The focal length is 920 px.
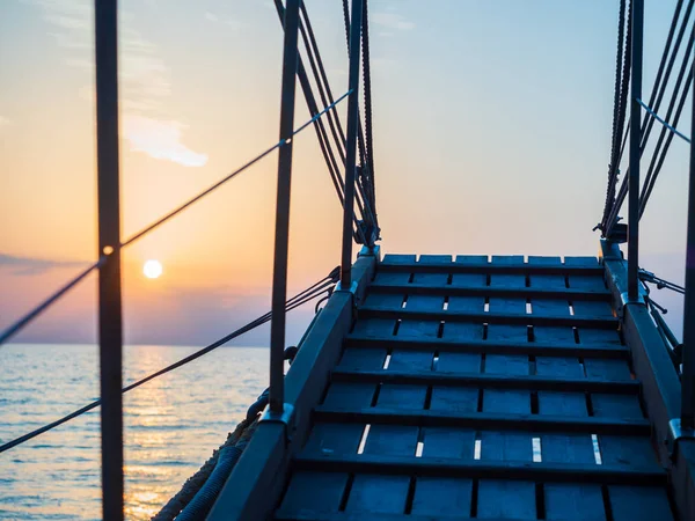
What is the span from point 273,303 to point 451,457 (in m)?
0.91

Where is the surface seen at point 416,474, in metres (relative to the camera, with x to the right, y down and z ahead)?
(0.26, 0.82, 3.51)

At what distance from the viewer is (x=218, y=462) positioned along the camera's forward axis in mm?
3656

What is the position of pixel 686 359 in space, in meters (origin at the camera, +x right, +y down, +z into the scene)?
(1.19, 0.35, 3.23)

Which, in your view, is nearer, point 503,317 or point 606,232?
point 503,317

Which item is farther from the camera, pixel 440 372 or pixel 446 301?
pixel 446 301

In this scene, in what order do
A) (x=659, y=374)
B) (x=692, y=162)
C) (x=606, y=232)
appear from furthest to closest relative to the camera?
(x=606, y=232) > (x=659, y=374) > (x=692, y=162)

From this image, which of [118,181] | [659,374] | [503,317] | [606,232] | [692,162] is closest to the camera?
[118,181]

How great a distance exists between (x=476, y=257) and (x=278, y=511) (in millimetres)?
2789

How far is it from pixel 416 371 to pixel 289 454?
93 cm

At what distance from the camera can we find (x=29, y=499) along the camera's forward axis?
102ft

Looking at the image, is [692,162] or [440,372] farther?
[440,372]

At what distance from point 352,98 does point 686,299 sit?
95.7 inches

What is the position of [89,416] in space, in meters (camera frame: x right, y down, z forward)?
(-17.07, 10.32, 60.69)

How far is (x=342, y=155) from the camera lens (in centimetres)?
518

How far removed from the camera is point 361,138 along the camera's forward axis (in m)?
5.59

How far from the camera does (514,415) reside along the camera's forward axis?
3.81 m

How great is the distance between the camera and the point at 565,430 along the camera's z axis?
12.3 feet

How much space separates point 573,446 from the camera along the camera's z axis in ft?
12.0

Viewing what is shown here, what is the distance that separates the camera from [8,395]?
68562 mm

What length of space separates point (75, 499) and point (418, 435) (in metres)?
29.1

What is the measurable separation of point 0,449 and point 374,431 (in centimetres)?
147

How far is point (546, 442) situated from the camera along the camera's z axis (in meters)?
3.69
